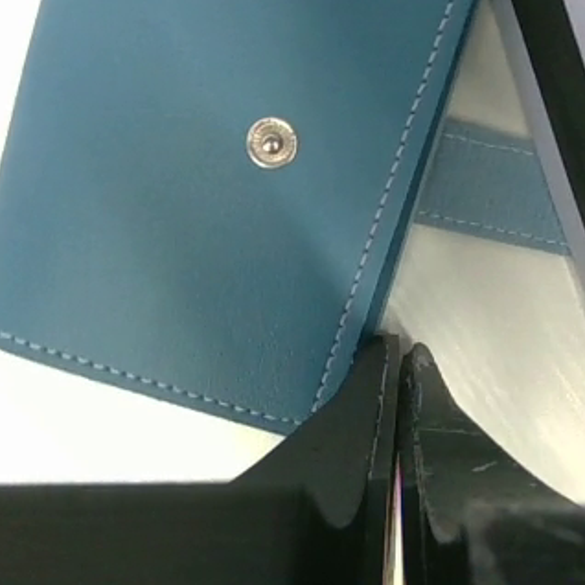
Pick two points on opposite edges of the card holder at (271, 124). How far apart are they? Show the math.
Actual span ≈ 7.1 cm
Opposite edges: (27, 52), (422, 169)
Span in pixels = sqrt((422 - 27)^2 + (169 - 52)^2) = 412 px
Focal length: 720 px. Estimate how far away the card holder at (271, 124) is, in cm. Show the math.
Depth = focal length * actual span / span in pixels = 720 * 7.1 / 412 = 12.4 cm
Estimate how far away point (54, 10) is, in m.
0.12
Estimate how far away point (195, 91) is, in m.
0.12
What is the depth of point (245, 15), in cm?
12.2
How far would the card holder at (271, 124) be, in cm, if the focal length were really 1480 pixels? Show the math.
Depth = focal length * actual span / span in pixels = 1480 * 7.1 / 412 = 25.5 cm
